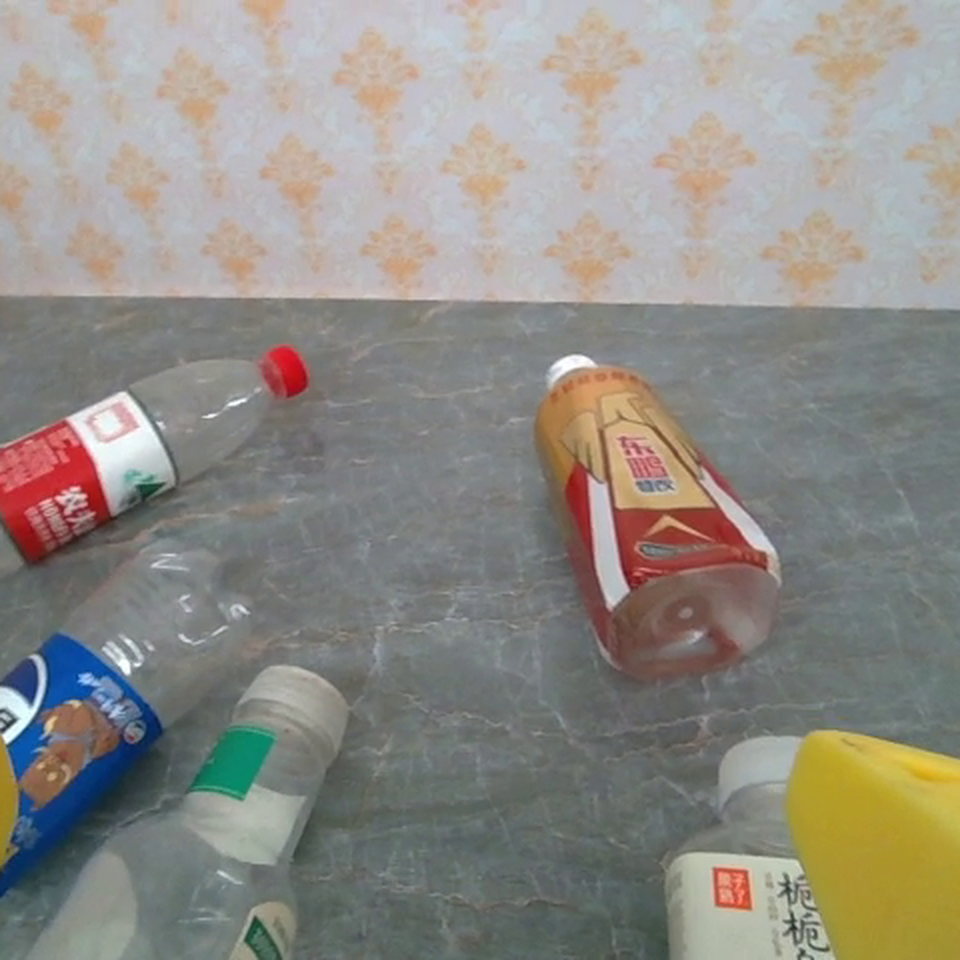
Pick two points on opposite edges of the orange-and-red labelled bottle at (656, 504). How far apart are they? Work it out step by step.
Actual span ~ 14.6 cm
Opposite edges: (610, 367), (711, 668)
Span in pixels = sqrt((711 - 610)**2 + (668 - 367)**2) = 317 px
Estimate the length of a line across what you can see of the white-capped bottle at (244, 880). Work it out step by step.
Actual span ~ 5.1 cm
Opposite edges: (170, 813), (294, 926)
Span in pixels = sqrt((294 - 170)**2 + (926 - 813)**2) = 168 px
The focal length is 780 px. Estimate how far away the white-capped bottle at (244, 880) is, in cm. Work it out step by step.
Depth = focal length * actual span / span in pixels = 780 * 5.1 / 168 = 23.7 cm
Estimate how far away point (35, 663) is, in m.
0.29
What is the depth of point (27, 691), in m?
0.28
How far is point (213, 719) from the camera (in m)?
0.33
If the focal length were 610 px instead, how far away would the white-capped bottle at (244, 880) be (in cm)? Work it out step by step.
Depth = focal length * actual span / span in pixels = 610 * 5.1 / 168 = 18.5 cm
